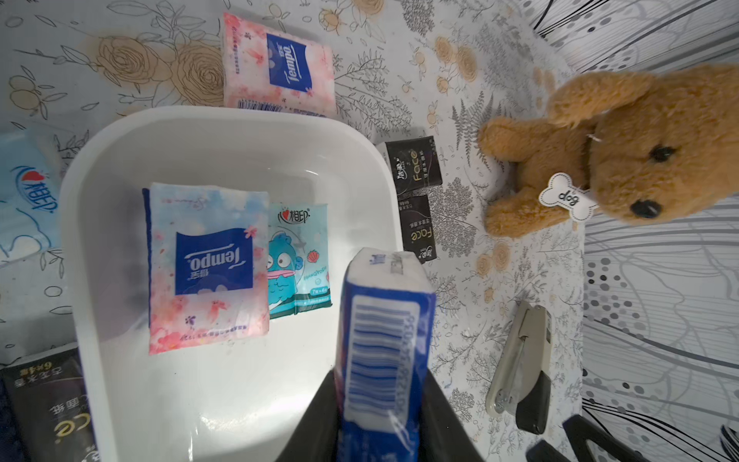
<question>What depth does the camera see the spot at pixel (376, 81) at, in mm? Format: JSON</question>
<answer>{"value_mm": 257}</answer>
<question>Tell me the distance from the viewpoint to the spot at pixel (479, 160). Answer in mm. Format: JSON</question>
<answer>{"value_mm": 342}</answer>
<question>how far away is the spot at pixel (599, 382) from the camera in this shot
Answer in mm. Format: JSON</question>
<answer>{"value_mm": 545}</answer>
